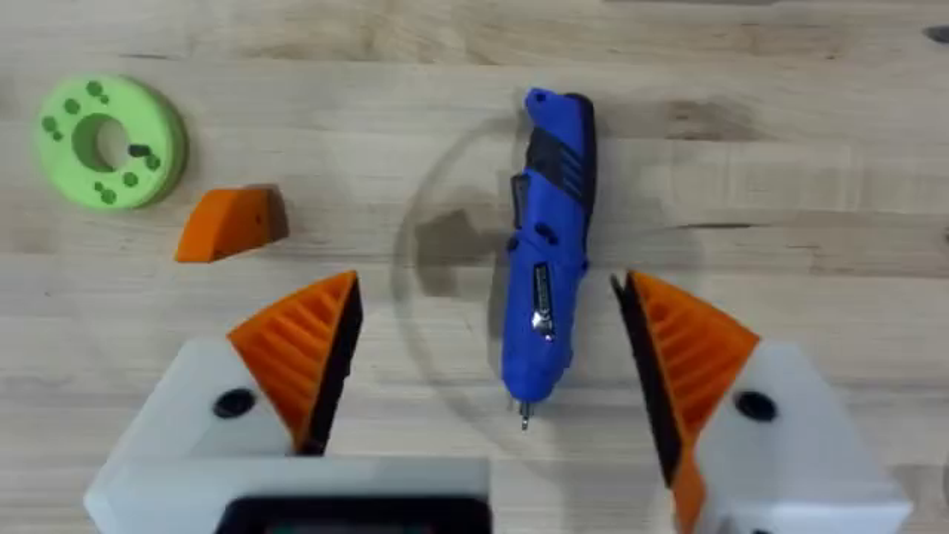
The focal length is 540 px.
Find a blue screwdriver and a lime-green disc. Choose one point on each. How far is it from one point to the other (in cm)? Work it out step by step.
Blue screwdriver: pixel (547, 244), depth ≈ 34.2 cm
Lime-green disc: pixel (110, 141), depth ≈ 37.1 cm
Offset in the image plane ≈ 30.4 cm
Depth offset = 37.1 − 34.2 = 2.9 cm
Straight-line distance = √(offset in the image plane² + depth offset²) = √(30.4² + 2.9²) = 30.5 cm
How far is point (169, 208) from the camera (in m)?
0.38
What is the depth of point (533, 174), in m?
0.34
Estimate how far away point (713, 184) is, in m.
0.38
